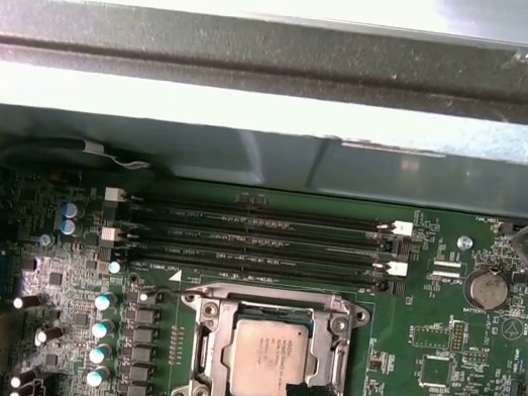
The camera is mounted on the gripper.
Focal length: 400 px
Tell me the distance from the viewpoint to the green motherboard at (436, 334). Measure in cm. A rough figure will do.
22

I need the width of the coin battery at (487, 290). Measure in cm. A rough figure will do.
2

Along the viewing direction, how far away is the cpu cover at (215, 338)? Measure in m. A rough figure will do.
0.21

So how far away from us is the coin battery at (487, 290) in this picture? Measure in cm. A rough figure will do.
21

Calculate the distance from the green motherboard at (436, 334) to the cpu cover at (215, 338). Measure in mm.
121

